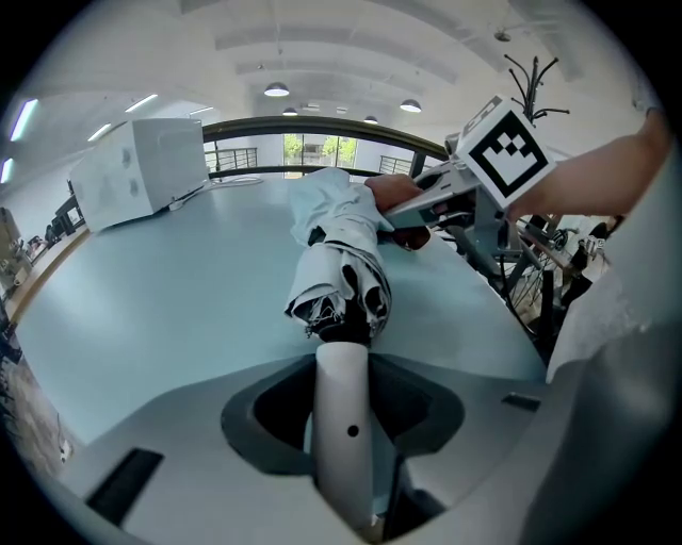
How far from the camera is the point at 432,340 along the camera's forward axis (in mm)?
127

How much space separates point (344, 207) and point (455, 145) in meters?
0.14

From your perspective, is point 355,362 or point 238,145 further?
point 238,145

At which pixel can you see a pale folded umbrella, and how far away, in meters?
(341, 250), 0.104 meters

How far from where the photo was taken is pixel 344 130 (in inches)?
22.71

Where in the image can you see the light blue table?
(160, 298)

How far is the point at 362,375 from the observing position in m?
0.08

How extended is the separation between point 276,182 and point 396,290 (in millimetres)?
600

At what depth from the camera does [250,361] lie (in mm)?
101

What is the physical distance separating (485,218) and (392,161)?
574.8 cm

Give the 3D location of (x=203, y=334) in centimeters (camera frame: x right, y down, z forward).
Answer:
(-11.7, 5.2, 10.8)

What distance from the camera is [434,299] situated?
6.49 inches

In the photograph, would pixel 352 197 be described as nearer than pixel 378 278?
No

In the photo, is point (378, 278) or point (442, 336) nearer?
point (378, 278)

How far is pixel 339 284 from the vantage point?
0.09 m

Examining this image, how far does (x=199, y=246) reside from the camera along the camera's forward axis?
198 mm

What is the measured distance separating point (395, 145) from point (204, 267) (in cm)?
92.1

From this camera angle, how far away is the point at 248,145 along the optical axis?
4.14 metres

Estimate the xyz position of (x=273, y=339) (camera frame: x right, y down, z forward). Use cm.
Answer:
(-5.3, 5.1, 11.7)
